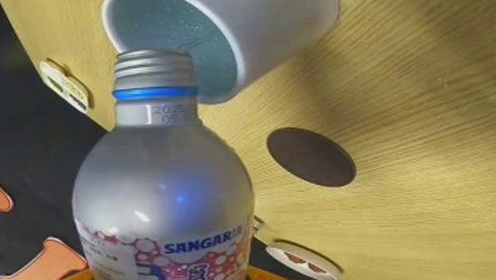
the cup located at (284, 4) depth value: 10.6 cm.
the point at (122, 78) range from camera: 8.7 cm.
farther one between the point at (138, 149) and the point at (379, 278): The point at (379, 278).
